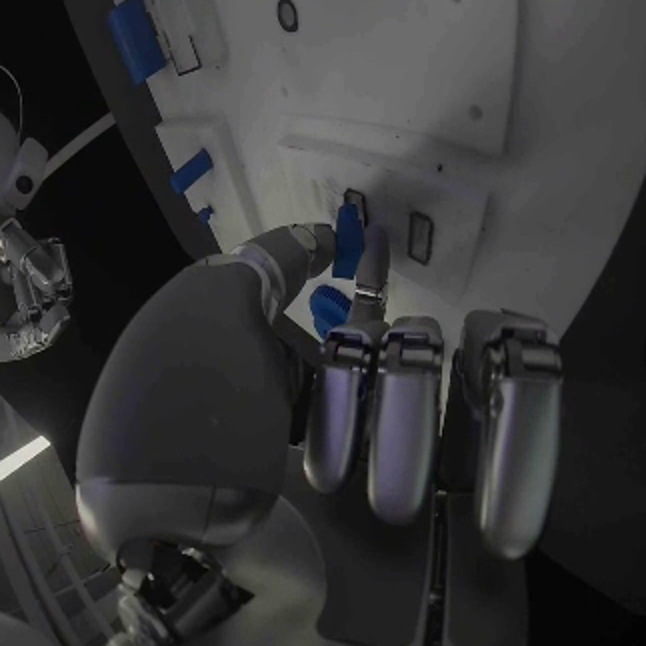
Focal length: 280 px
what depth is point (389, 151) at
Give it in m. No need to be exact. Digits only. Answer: 0.11
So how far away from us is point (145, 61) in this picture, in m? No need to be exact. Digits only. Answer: 0.14
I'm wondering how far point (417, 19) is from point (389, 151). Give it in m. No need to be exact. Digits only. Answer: 0.05
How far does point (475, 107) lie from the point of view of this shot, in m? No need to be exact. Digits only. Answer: 0.07
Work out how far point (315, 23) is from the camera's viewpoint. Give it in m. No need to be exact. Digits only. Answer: 0.08
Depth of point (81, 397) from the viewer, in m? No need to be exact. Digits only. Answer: 1.00
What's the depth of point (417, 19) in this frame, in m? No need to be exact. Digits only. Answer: 0.06
